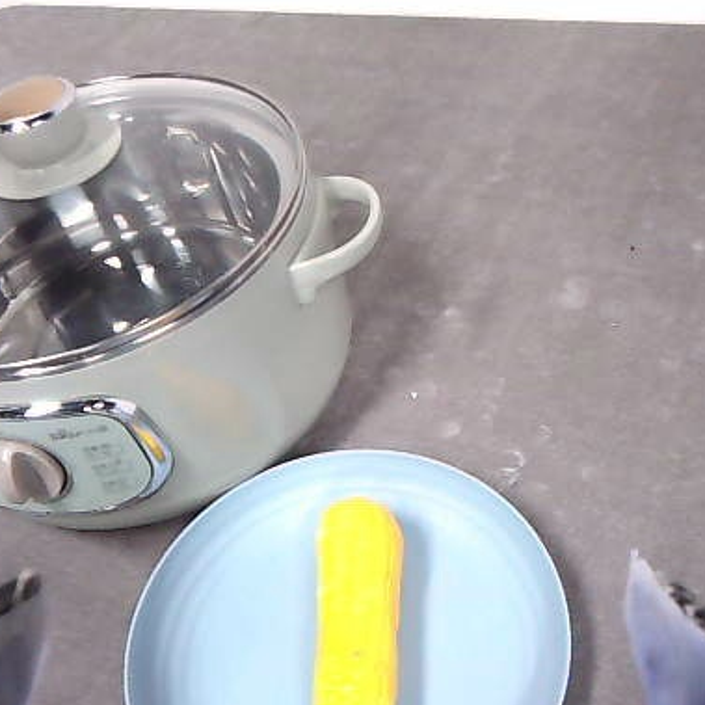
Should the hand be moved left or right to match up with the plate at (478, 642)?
right
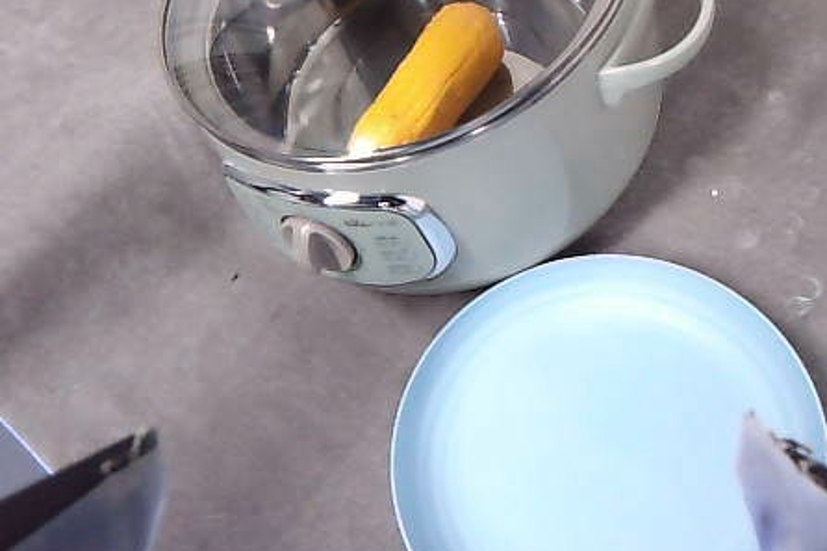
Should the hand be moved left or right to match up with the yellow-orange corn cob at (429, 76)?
left
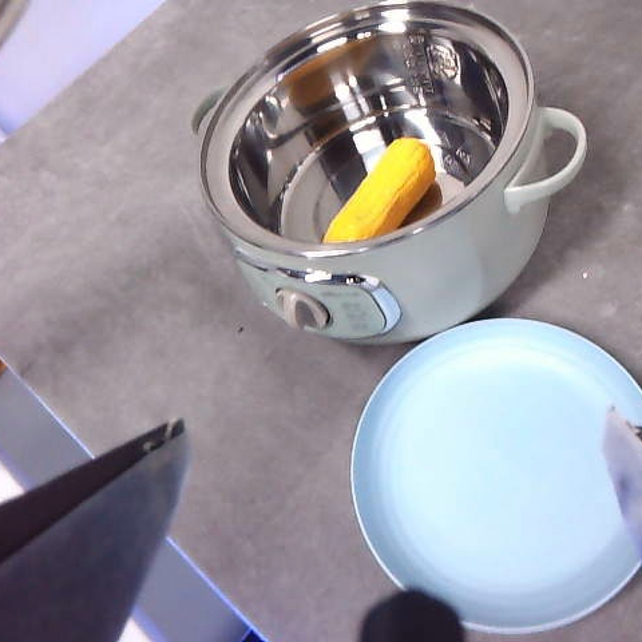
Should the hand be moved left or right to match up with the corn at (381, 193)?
left
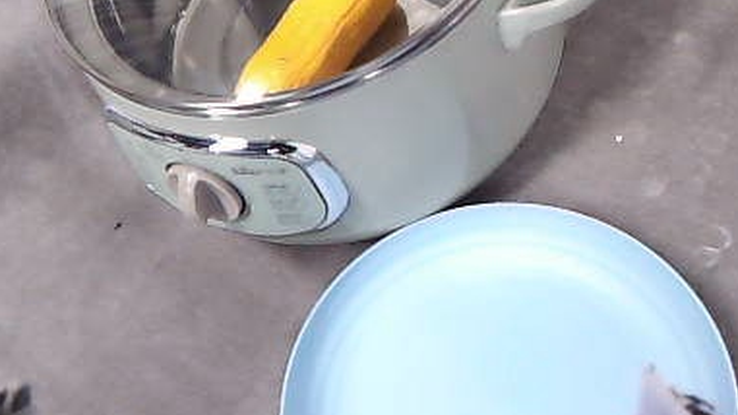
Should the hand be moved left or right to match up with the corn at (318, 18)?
left
